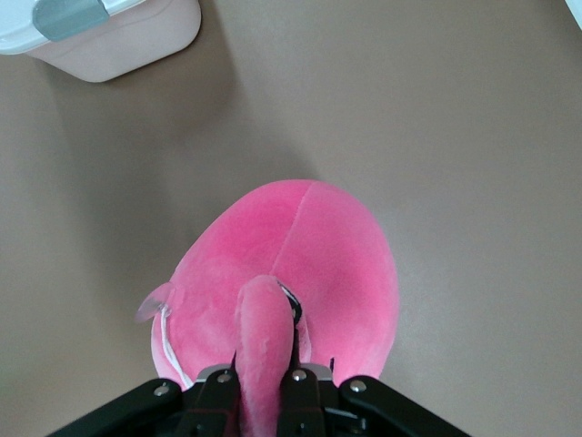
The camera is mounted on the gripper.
- Need to know if pixel 99,337 is further from the camera than pixel 163,412.
(1) No
(2) Yes
- 2
- How far is pixel 477,297 to pixel 106,80?
(1) 21.3 inches
(2) 65.9 inches
(3) 37.4 inches
- 1
- Pixel 477,297 vs pixel 206,309, which is nearer the lens?
(1) pixel 206,309
(2) pixel 477,297
- 1
- Distance of pixel 221,22 from the lens?
(1) 8.6 inches
(2) 18.5 inches
- 2
- camera to pixel 277,305 distance pls
(1) 5.4 inches
(2) 3.7 inches
- 1
